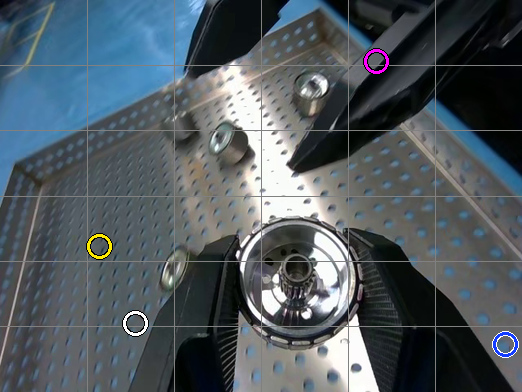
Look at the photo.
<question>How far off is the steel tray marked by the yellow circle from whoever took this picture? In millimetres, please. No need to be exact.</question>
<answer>310</answer>
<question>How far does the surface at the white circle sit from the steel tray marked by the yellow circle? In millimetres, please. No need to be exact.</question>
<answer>99</answer>
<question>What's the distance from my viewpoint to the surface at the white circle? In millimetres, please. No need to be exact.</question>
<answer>250</answer>
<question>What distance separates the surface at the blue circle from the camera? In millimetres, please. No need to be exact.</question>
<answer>167</answer>
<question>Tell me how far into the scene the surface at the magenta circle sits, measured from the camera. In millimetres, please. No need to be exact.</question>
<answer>84</answer>
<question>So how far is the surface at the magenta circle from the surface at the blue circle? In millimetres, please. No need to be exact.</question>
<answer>171</answer>
